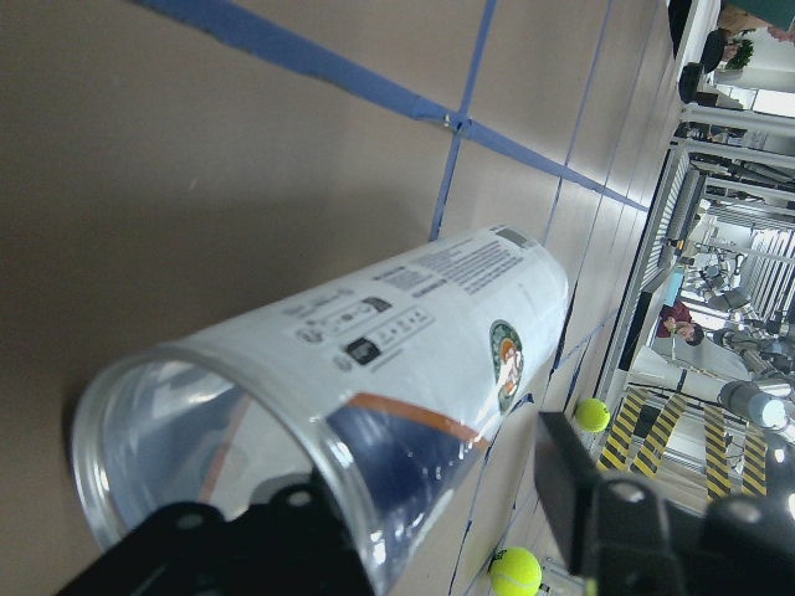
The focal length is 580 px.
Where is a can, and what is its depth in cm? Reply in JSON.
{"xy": [374, 381], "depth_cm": 12.4}
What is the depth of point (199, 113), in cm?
14.3
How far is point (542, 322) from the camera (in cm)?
21.7
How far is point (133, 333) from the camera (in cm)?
14.5
